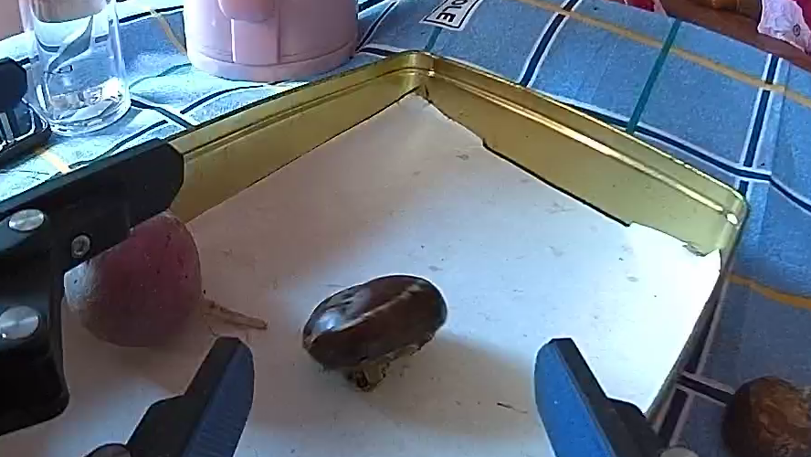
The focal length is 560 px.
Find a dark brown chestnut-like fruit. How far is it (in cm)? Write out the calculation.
Pixel: (374, 319)
Endpoints: (321, 367), (426, 279)
Span in pixels = √((426 - 321)² + (367 - 279)²) = 137 px
Physical span ≈ 4.1 cm
Depth = focal length · physical span / span in pixels = 560 · 4.1 / 137 = 16.8 cm
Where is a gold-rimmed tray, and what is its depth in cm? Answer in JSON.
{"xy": [604, 143], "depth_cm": 25.0}
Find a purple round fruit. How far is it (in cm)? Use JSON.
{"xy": [142, 287], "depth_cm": 16.4}
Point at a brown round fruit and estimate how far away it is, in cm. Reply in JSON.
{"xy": [770, 423], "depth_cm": 14.9}
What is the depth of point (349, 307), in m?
0.161
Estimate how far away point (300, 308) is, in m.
0.206
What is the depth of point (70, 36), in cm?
28.9
